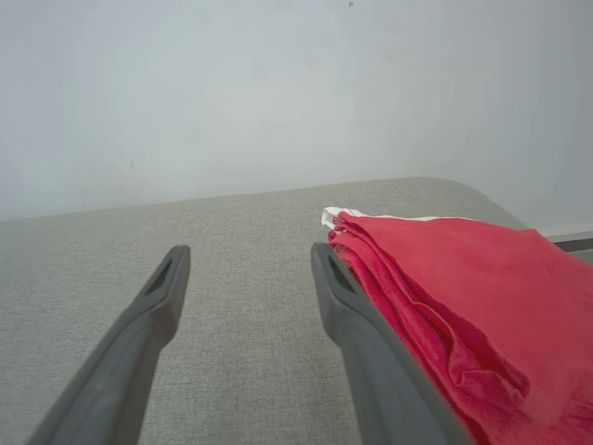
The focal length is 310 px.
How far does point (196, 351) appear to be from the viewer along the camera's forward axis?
0.20m

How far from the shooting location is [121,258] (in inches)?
11.20

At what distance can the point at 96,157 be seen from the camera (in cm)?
50.2

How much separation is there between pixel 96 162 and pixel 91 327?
1.316ft

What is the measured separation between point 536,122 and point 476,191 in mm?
299

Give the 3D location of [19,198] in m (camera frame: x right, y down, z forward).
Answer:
(-0.524, -0.049, 0.513)

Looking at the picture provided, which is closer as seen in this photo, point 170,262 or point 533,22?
point 170,262

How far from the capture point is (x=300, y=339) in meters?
0.21

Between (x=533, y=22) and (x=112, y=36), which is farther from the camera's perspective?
(x=533, y=22)

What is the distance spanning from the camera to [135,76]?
453 mm

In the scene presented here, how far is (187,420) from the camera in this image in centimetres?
16.2

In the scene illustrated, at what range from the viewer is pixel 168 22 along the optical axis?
0.43 metres

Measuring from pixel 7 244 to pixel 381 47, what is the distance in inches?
22.92

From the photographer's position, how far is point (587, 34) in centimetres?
52.9

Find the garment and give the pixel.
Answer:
[488,297]

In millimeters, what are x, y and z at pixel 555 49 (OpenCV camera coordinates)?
(419, -280, 535)

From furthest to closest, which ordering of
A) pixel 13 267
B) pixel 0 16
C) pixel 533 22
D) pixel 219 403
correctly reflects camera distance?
pixel 533 22 → pixel 0 16 → pixel 13 267 → pixel 219 403

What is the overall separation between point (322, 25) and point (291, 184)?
252mm
